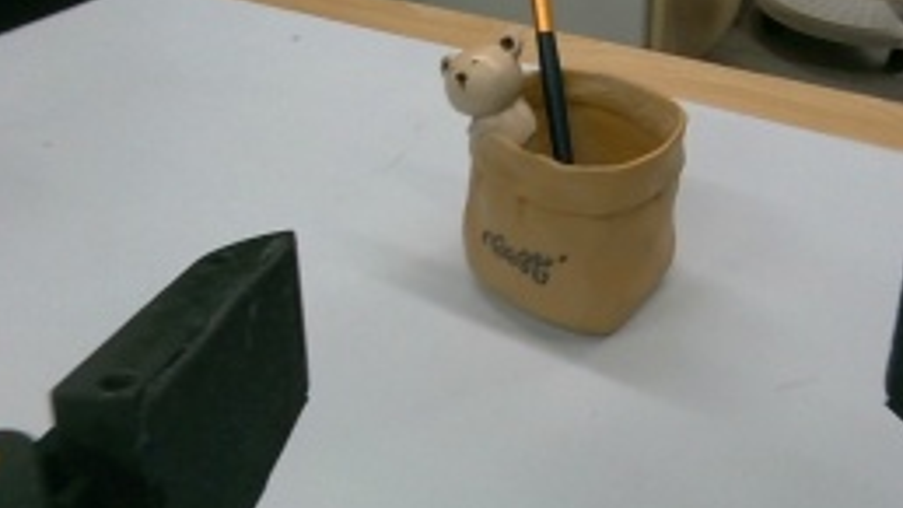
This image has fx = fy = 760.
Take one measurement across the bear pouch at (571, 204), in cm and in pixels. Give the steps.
Actual size: about 9.7 cm
Endpoints: (558, 323), (586, 76)
Apparent size = sqrt((586 - 558)^2 + (323 - 76)^2) = 249 px
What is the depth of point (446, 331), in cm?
29.4
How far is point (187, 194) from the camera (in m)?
0.375
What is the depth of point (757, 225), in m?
0.341
